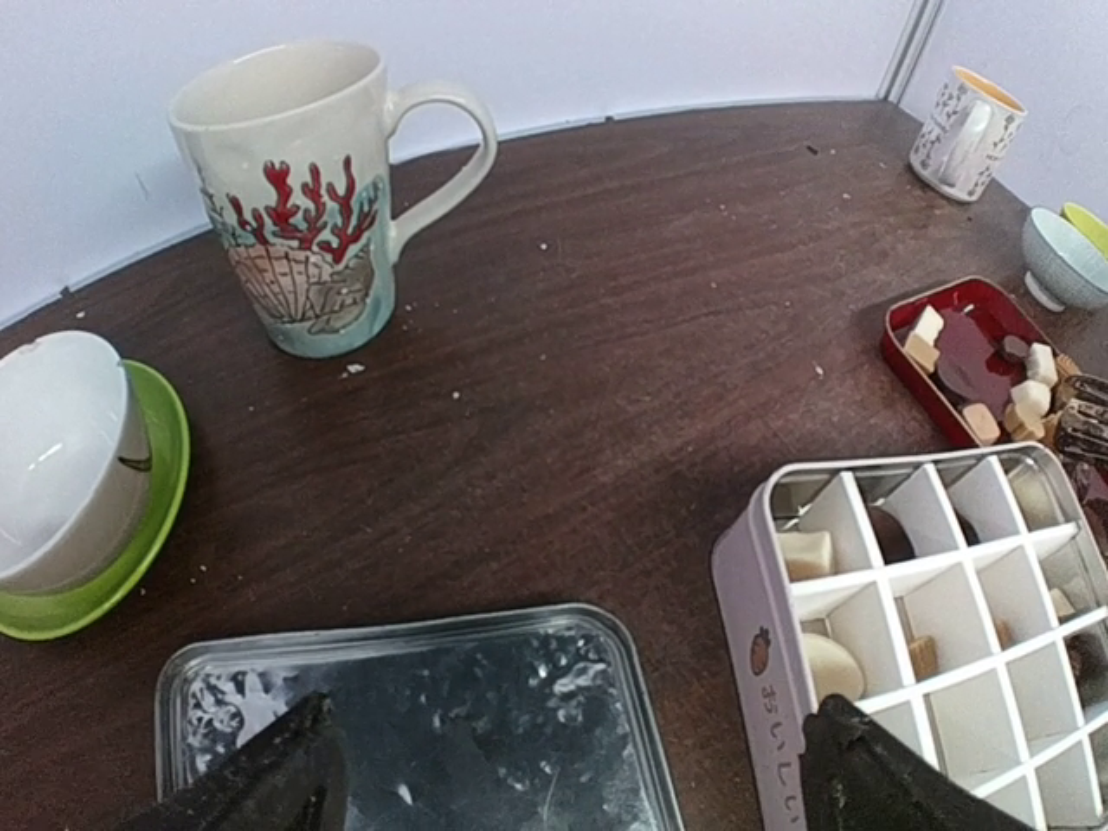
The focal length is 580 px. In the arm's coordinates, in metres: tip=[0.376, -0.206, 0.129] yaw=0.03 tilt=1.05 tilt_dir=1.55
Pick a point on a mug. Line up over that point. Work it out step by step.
Mug: at (283, 128)
Where the gripper would land: (545, 767)
Error right in the picture ≈ -0.105 m
Error up in the picture ≈ 0.171 m
Picture right, in the arm's axes = (cos(yaw), sin(yaw)) = (cos(0.03), sin(0.03)) = (1.000, 0.030)
Picture up, in the arm's axes = (-sin(yaw), cos(yaw)) = (-0.030, 1.000)
Move = error right * picture right + error up * picture up = -0.105 * (1.000, 0.030) + 0.171 * (-0.030, 1.000) = (-0.110, 0.168) m
New position = tip + move = (0.376, -0.206) + (-0.110, 0.168) = (0.266, -0.038) m
Distance to move = sqrt((-0.110)^2 + 0.168^2) = 0.201 m
Already lined up (within 0.02 m)? 0.201 >= 0.02, so no
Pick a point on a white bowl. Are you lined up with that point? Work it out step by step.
White bowl: at (75, 449)
Where the gripper would land: (545, 767)
Error right in the picture ≈ -0.229 m
Error up in the picture ≈ 0.101 m
Picture right, in the arm's axes = (cos(yaw), sin(yaw)) = (cos(0.03), sin(0.03)) = (1.000, 0.030)
Picture up, in the arm's axes = (-sin(yaw), cos(yaw)) = (-0.030, 1.000)
Move = error right * picture right + error up * picture up = -0.229 * (1.000, 0.030) + 0.101 * (-0.030, 1.000) = (-0.232, 0.094) m
New position = tip + move = (0.376, -0.206) + (-0.232, 0.094) = (0.144, -0.112) m
Distance to move = sqrt((-0.232)^2 + 0.094^2) = 0.250 m
Lined up (within 0.02 m)? 0.250 >= 0.02, so no
